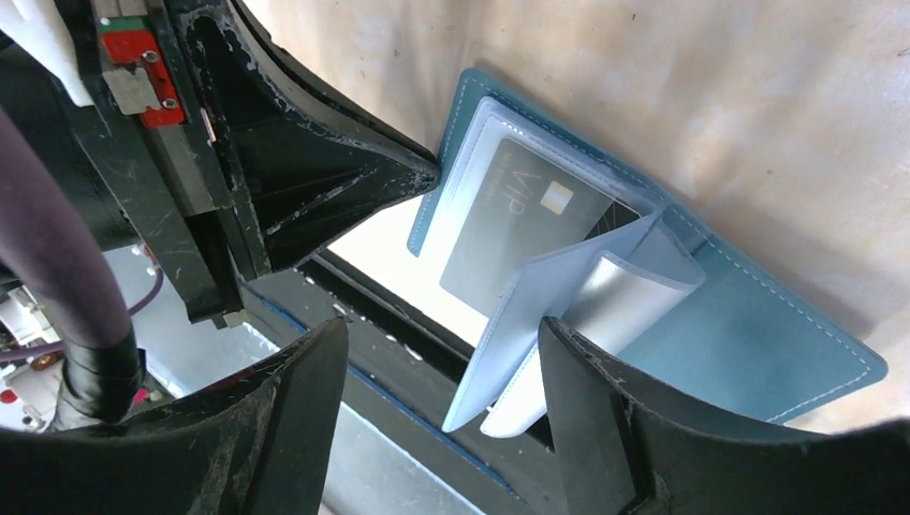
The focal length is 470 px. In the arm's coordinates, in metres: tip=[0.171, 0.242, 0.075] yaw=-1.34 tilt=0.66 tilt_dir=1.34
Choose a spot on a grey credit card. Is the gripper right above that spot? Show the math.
Grey credit card: at (539, 211)
Where the gripper would land: (524, 247)
Gap right in the image ≈ 0.004 m
Gap up in the image ≈ 0.018 m
Image right, in the arm's axes = (cos(yaw), sin(yaw)) = (cos(-1.34), sin(-1.34)) = (0.229, -0.973)
Image up, in the arm's axes = (-sin(yaw), cos(yaw)) = (0.973, 0.229)
Move = gap right × image right + gap up × image up = 0.004 × (0.229, -0.973) + 0.018 × (0.973, 0.229) = (0.018, 0.000) m
Target = tip + move = (0.171, 0.242) + (0.018, 0.000) = (0.189, 0.242) m
Distance to move = √(0.018² + 0.000²) = 0.018 m
Lined up (within 0.02 m)? 0.018 < 0.02, so yes
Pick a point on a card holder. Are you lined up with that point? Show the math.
Card holder: at (740, 348)
Where the gripper would land: (524, 247)
Gap right in the image ≈ 0.082 m
Gap up in the image ≈ -0.012 m
Image right, in the arm's axes = (cos(yaw), sin(yaw)) = (cos(-1.34), sin(-1.34)) = (0.229, -0.973)
Image up, in the arm's axes = (-sin(yaw), cos(yaw)) = (0.973, 0.229)
Move = gap right × image right + gap up × image up = 0.082 × (0.229, -0.973) + (-0.012) × (0.973, 0.229) = (0.007, -0.083) m
Target = tip + move = (0.171, 0.242) + (0.007, -0.083) = (0.178, 0.159) m
Distance to move = √(0.007² + (-0.083)²) = 0.083 m
Lined up (within 0.02 m)? 0.083 ≥ 0.02, so no
